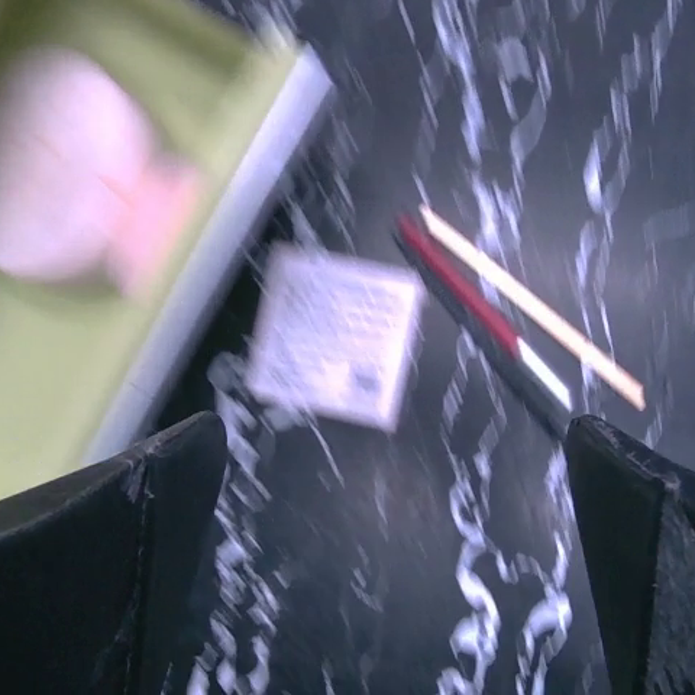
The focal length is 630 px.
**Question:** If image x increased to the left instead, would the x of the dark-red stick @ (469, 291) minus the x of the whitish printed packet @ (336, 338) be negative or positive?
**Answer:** Negative

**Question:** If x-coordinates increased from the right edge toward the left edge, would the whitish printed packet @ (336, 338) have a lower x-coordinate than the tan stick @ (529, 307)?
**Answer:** No

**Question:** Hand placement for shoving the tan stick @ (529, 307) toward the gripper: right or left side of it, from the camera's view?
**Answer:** Right

